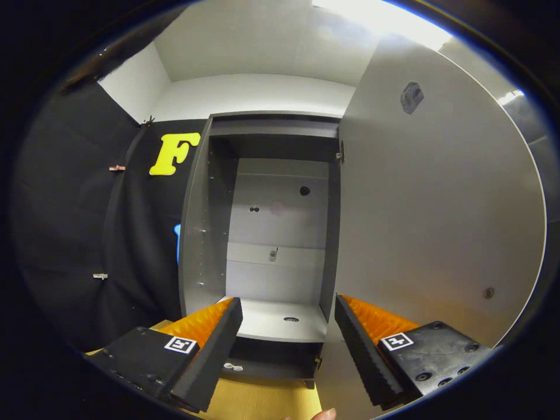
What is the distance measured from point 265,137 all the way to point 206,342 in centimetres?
48.1

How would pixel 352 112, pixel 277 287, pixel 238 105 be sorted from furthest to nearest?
1. pixel 238 105
2. pixel 277 287
3. pixel 352 112

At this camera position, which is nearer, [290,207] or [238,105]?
[290,207]

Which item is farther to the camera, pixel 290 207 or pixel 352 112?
pixel 290 207

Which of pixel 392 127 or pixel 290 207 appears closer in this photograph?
pixel 392 127

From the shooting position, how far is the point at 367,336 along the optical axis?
0.073 m

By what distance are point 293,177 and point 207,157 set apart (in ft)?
1.140

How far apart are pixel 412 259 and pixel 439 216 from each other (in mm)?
52

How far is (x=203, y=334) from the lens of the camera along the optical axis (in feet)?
0.259

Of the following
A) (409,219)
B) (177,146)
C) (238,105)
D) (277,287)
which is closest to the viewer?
(409,219)

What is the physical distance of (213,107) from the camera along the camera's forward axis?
88.5cm

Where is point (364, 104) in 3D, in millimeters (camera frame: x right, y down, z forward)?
(136, -197, 237)

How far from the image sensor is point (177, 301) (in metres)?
0.668

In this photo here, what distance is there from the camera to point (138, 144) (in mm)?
718

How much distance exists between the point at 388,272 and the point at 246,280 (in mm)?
558

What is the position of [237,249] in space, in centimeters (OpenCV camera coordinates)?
(-15.5, 15.9, 64.3)

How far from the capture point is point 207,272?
0.459 m

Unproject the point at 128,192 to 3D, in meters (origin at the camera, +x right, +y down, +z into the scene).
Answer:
(-0.727, -0.099, 0.675)

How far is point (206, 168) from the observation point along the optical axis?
43.3 cm

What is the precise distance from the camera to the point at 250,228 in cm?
65.8

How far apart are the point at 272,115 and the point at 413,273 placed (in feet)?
1.495

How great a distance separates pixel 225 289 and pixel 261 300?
14.0 cm

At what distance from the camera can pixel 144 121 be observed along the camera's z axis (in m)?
0.764
